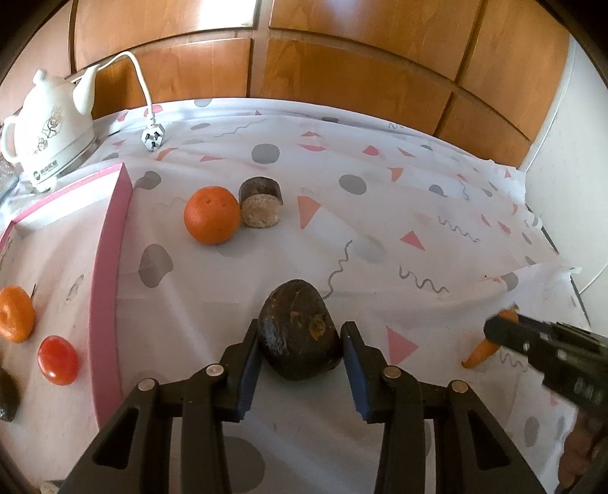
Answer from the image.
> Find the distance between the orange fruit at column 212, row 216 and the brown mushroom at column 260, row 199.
Roughly 3.6 centimetres in a straight line.
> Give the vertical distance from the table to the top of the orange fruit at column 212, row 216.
It reaches 3.1 centimetres.
